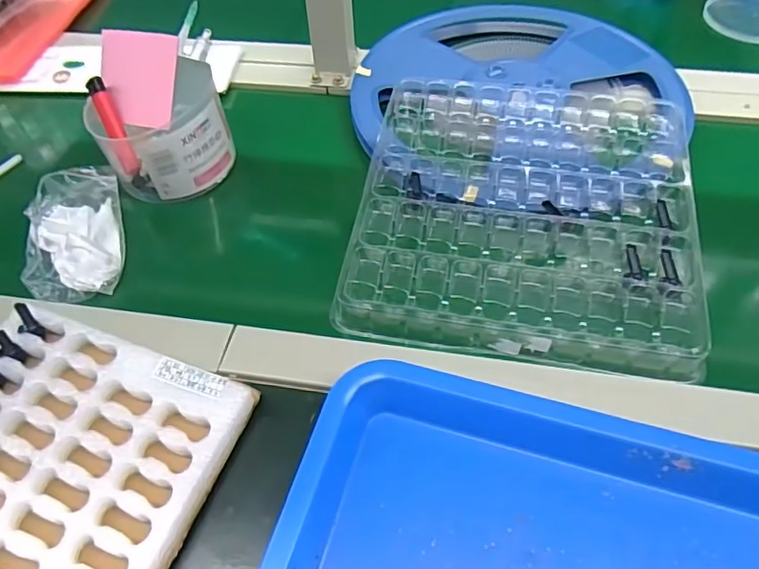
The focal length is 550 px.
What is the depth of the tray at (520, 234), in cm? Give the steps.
Edges: (331, 303), (707, 301)
True size ≈ 29.9 cm
Size in the image = sqrt((707 - 331)^2 + (303 - 301)^2) = 376 px
Depth = focal length * true size / size in the image = 550 * 29.9 / 376 = 43.7 cm
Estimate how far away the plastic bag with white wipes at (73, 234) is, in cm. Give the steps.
Edges: (73, 168), (73, 303)
True size ≈ 11.2 cm
Size in the image = 303 - 168 = 135 px
Depth = focal length * true size / size in the image = 550 * 11.2 / 135 = 45.6 cm
